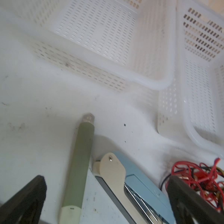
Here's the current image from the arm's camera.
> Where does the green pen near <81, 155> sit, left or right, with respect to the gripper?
Left, no doubt.
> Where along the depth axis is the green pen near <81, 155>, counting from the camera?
Its depth is about 0.194 m.
